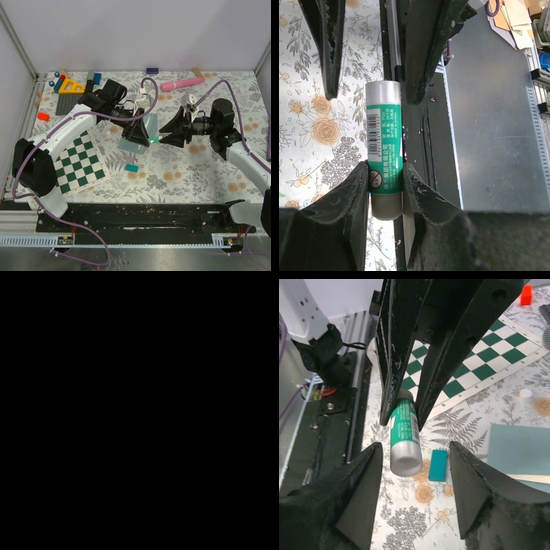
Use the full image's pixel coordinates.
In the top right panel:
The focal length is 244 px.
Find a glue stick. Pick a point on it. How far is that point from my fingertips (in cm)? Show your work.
Where the fingertips would meet: pixel (386, 168), depth: about 14.9 cm
Glue stick: pixel (384, 135), depth: about 12.7 cm
Ahead = object depth - fingertip depth = 12.7 - 14.9 = -2.2 cm
Right of the fingertips: about -0.1 cm
Down from the fingertips: about -2.0 cm
Distance = sqrt(ahead^2 + right^2 + down^2) = sqrt((-2.2)^2 + (-0.1)^2 + (-2.0)^2) = 3.0 cm
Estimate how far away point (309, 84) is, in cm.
36.6
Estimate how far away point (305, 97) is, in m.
0.358
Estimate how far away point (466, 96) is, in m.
0.556
